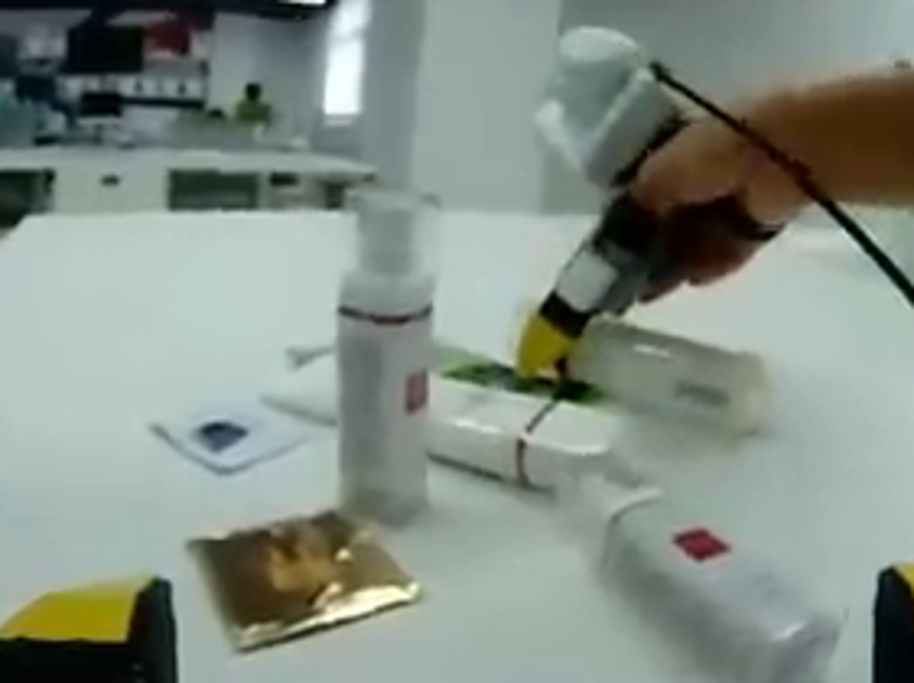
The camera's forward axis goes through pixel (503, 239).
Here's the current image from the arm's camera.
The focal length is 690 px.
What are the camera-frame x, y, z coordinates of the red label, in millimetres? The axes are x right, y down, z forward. 59, 86, 196
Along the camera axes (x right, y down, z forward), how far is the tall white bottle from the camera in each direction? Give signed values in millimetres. -43, 31, 235
